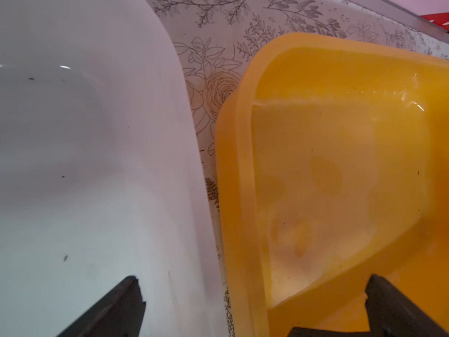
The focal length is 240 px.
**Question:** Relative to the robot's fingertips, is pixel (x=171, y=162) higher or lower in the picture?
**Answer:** Higher.

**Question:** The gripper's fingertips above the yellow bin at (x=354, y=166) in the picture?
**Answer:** No.

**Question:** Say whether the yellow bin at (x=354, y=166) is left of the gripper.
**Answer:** No.

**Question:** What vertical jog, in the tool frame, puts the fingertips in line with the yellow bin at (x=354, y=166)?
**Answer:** Down: 4.0 cm.

